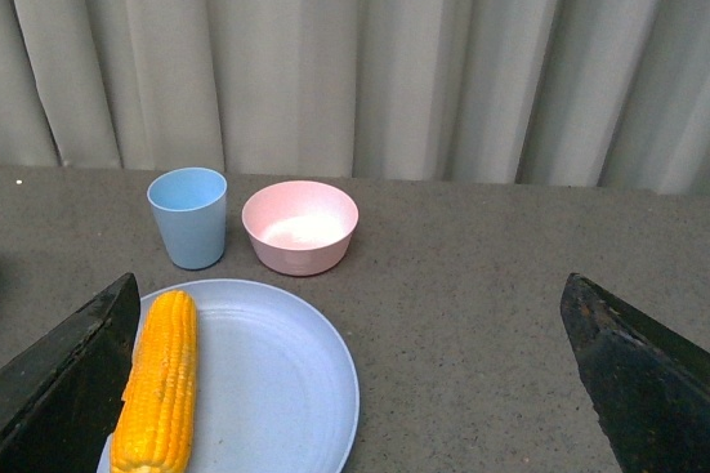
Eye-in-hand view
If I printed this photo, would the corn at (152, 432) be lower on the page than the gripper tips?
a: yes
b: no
a: yes

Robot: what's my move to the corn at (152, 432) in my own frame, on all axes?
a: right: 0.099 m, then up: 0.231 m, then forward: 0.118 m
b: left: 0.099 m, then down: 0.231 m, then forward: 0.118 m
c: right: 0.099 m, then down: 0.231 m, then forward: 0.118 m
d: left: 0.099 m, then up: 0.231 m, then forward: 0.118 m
b: left: 0.099 m, then down: 0.231 m, then forward: 0.118 m

